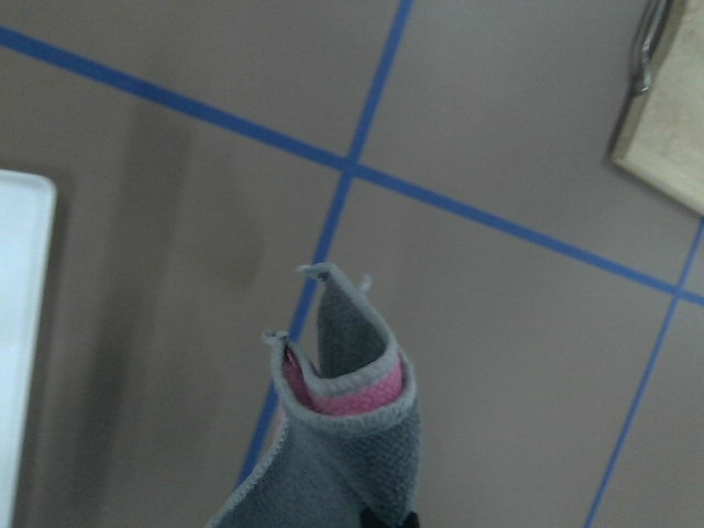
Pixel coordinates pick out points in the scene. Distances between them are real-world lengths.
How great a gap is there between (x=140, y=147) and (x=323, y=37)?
0.139 m

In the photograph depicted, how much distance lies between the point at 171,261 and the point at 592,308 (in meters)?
0.381

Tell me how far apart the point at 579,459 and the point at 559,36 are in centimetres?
40.2

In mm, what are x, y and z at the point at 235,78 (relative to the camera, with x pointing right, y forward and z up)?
(-74, 324, 119)

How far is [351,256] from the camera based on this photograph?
1.243 ft

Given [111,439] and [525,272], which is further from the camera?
[525,272]

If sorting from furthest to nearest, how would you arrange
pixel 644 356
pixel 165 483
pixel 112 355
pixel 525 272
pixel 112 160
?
pixel 644 356 → pixel 525 272 → pixel 165 483 → pixel 112 355 → pixel 112 160

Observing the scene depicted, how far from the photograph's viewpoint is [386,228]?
0.386 metres

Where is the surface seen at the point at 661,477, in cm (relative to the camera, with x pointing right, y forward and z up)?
(35.4, 58.3, -24.2)

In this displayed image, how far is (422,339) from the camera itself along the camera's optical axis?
418 millimetres

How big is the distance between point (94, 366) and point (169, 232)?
0.097 m

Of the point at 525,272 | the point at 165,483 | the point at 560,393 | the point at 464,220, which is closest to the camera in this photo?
the point at 165,483

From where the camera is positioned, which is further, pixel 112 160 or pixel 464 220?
pixel 464 220

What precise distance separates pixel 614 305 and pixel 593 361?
58mm

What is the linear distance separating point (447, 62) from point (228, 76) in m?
0.162

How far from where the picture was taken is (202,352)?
1.144 feet

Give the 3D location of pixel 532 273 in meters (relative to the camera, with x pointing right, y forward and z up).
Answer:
(0.158, 0.449, -0.006)

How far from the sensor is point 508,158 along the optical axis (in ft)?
1.366

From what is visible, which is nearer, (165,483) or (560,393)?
(165,483)

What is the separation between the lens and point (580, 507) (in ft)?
1.755

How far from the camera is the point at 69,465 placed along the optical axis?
329mm

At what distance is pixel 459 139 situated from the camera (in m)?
0.395

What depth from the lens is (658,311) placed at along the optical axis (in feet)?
1.719
